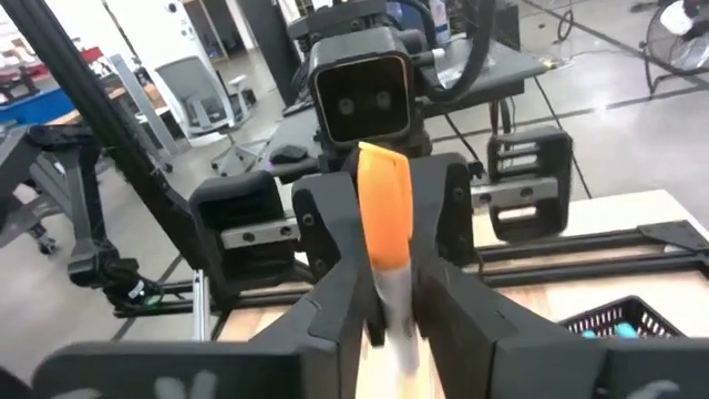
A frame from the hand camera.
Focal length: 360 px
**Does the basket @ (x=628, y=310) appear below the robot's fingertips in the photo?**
Yes

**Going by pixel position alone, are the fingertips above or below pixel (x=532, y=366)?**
Above

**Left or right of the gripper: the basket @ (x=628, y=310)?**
Right

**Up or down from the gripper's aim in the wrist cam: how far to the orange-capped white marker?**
Up 3.1 centimetres

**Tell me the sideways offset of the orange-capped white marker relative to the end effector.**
Left 0.4 centimetres

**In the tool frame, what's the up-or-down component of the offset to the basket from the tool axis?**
Down 20.9 centimetres

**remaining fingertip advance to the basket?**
Around 24.7 centimetres

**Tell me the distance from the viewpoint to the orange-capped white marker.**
Around 9.2 centimetres

